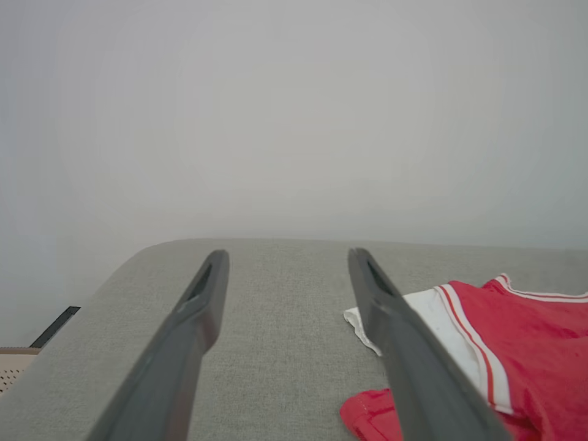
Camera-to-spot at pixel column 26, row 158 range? approximately 565 millimetres
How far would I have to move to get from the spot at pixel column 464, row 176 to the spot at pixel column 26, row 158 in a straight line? approximately 857 millimetres
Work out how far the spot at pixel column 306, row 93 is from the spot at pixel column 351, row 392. approximately 446 millimetres
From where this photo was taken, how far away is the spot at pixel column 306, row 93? approximately 511 millimetres
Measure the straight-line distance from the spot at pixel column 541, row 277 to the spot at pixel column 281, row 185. approximately 421 millimetres
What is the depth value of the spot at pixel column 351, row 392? approximately 249 millimetres
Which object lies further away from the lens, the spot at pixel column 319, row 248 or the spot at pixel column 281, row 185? the spot at pixel column 281, row 185
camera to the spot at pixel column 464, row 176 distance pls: approximately 578 millimetres
